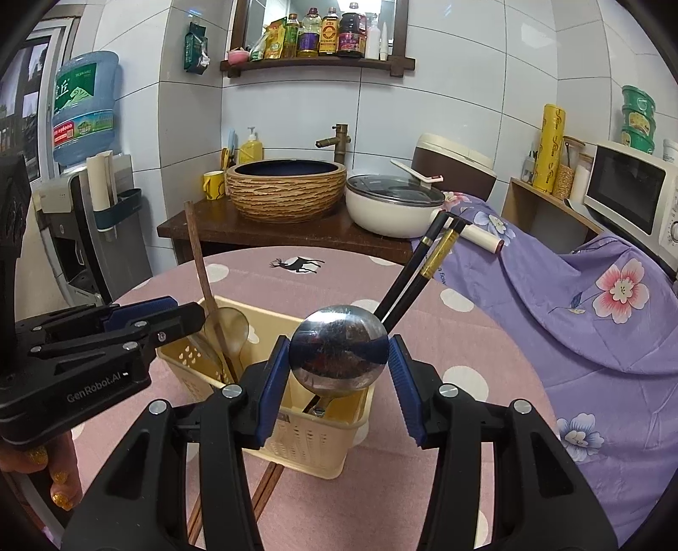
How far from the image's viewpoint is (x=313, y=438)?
0.136 meters

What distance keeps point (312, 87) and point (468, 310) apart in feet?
3.119

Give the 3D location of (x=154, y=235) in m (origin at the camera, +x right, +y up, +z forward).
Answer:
(-0.685, 0.144, 0.785)

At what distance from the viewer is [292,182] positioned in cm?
63.0

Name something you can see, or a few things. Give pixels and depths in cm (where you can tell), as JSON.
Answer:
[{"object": "steel ladle", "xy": [339, 349], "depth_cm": 11.2}, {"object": "woven basin", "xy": [286, 190], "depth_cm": 63.9}, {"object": "water dispenser", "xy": [84, 127]}, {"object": "purple flowered cloth", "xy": [593, 318]}, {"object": "dark counter", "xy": [203, 229], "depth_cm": 67.8}, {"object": "microwave", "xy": [631, 195]}]

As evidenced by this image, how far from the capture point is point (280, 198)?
0.651 m

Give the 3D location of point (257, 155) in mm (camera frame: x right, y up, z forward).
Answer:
(-330, 477, 944)

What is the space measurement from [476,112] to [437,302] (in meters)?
0.858

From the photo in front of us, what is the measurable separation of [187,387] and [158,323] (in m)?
0.069

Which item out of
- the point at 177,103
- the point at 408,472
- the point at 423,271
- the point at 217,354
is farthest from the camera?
the point at 177,103

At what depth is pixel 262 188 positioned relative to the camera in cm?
63.0

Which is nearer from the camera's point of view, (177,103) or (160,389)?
(160,389)

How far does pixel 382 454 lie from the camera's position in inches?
8.86

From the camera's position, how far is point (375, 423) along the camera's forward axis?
259 mm

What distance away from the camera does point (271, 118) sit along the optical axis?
907mm

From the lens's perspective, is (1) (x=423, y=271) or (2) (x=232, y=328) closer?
(1) (x=423, y=271)

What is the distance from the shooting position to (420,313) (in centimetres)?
42.9

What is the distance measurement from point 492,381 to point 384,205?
0.452 metres
